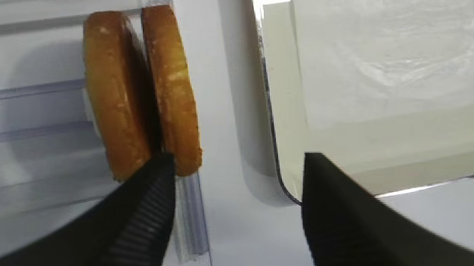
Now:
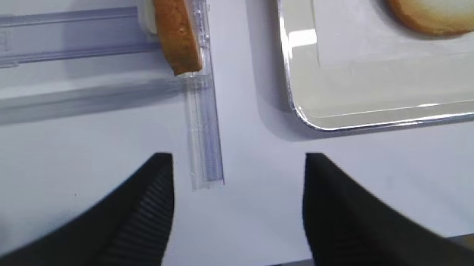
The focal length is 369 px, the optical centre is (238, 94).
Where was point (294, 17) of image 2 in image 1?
[280, 78]
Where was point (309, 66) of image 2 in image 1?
[296, 129]
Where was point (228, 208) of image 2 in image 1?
out of view
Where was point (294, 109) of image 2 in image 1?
[282, 183]
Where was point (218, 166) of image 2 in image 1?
[203, 237]
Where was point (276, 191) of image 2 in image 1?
[263, 256]
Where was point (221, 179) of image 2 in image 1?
[208, 251]
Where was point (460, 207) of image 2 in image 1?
hidden
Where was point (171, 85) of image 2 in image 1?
hidden
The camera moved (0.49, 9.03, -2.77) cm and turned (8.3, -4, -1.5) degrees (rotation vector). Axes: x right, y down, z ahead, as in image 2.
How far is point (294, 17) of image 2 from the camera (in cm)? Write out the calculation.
Same point in image 1: (280, 78)
Lens distortion: small
With the camera's turn undone = (280, 78) rotated by (-8.3, 4, 1.5) degrees = (306, 133)
Disparity in y = 133 − 17 = 116 px
Pixels from centre = 133 − 94 = 39 px
Depth = (focal length × move down − pixels from centre × move ahead) ÷ disparity = (369 × 9.03 − 39 × (-2.77)) ÷ 116 = (3332.07 − (-108.03)) ÷ 116 = 3440.1 ÷ 116 = 29.7 cm
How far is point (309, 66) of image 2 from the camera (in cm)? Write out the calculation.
Same point in image 1: (296, 129)
Lens distortion: small
With the camera's turn undone = (296, 129) rotated by (-8.3, 4, 1.5) degrees = (323, 187)
Disparity in y = 187 − 66 = 121 px
Pixels from centre = 187 − 94 = 93 px
Depth = (focal length × move down − pixels from centre × move ahead) ÷ disparity = (369 × 9.03 − 93 × (-2.77)) ÷ 121 = (3332.07 − (-257.61)) ÷ 121 = 3589.68 ÷ 121 = 29.7 cm
